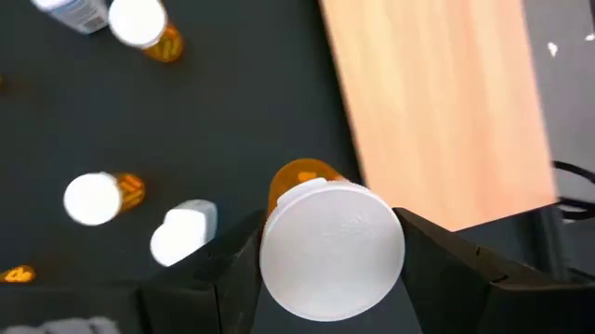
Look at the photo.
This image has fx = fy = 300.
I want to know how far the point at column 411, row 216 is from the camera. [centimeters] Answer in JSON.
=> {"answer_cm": 9.5}
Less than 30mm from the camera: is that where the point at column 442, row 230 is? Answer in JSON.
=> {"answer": false}
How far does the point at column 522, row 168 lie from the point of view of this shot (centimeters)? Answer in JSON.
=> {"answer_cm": 31.1}
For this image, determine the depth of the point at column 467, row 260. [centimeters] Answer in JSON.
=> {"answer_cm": 6.6}
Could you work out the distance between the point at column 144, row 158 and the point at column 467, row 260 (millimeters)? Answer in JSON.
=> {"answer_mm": 332}
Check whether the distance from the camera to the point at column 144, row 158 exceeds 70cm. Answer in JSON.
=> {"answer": false}
